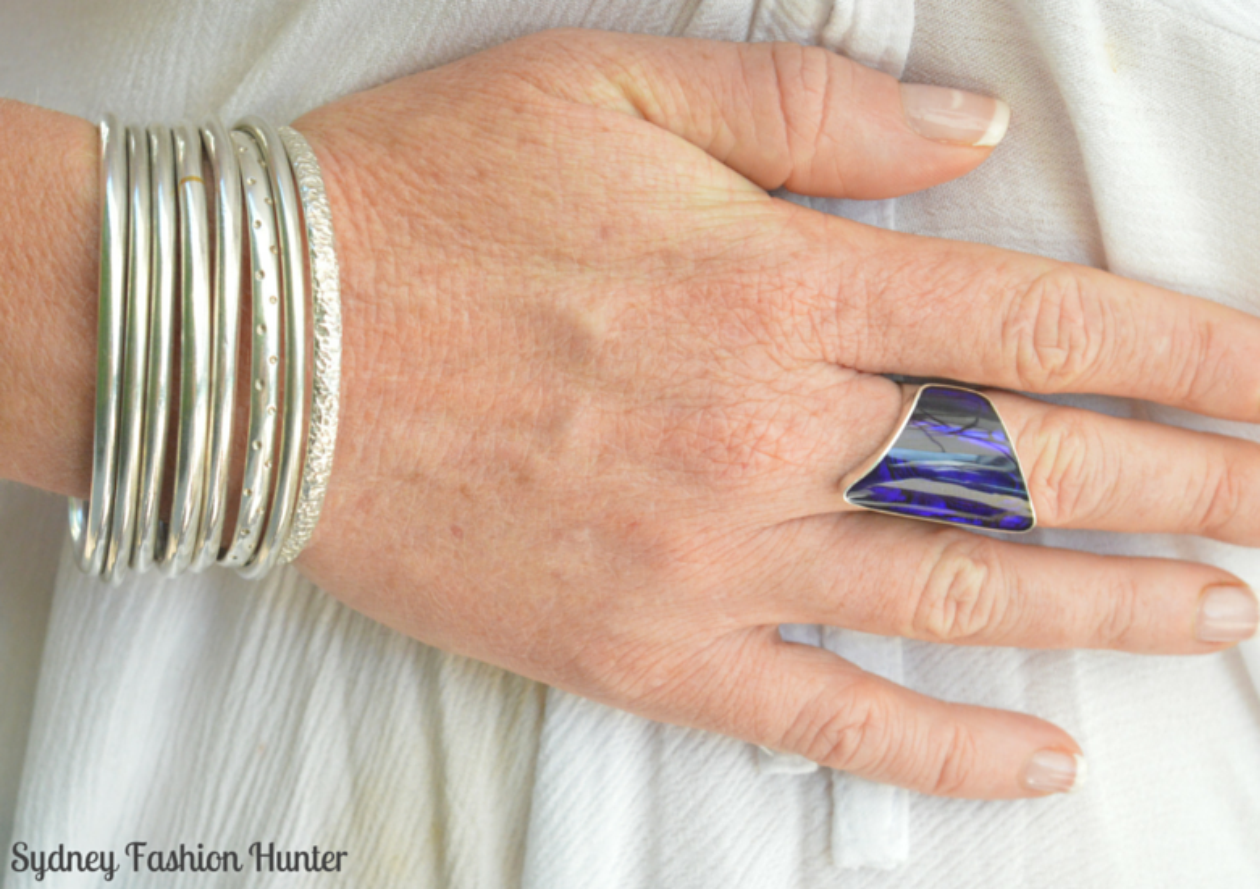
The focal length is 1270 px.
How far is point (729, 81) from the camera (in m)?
0.192
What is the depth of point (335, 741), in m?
0.222
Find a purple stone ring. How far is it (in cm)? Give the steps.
Pixel: (947, 466)
Opposite edges: (871, 458), (1023, 477)
Apparent size = sqrt((1023 - 871)**2 + (477 - 458)**2) = 153 px
Actual size ~ 2.3 cm
Depth = focal length * actual size / apparent size = 1270 * 2.3 / 153 = 19.1 cm
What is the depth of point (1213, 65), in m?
0.188
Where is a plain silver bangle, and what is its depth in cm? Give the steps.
Pixel: (109, 358)
Opposite edges: (92, 571), (112, 115)
Apparent size = sqrt((112 - 92)**2 + (571 - 115)**2) = 456 px
Actual size ~ 6.3 cm
Depth = focal length * actual size / apparent size = 1270 * 6.3 / 456 = 17.5 cm
